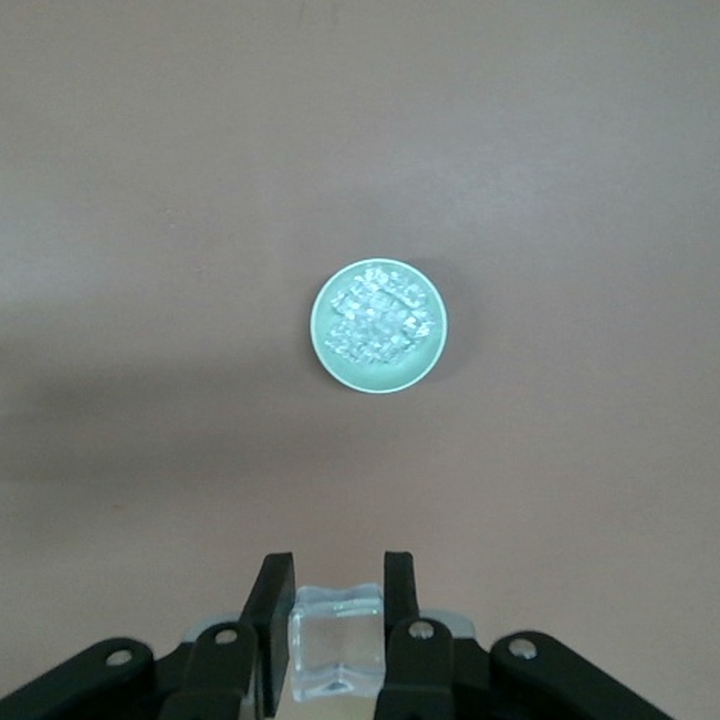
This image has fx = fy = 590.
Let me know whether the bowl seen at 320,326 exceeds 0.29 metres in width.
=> No.
